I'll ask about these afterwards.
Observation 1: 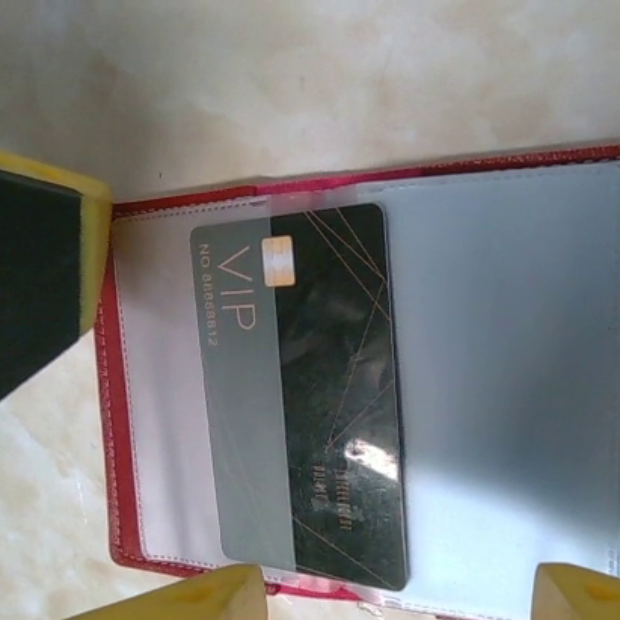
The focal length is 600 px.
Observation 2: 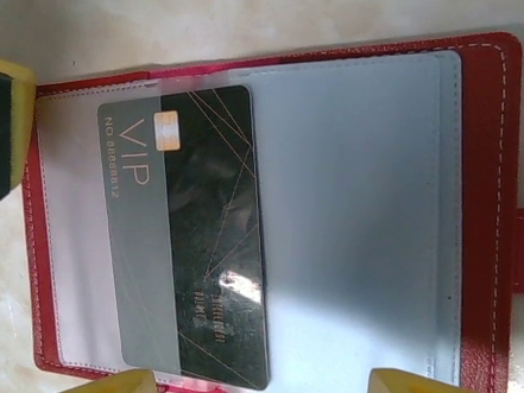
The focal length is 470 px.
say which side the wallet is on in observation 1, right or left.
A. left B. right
B
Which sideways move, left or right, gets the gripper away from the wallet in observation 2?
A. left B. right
A
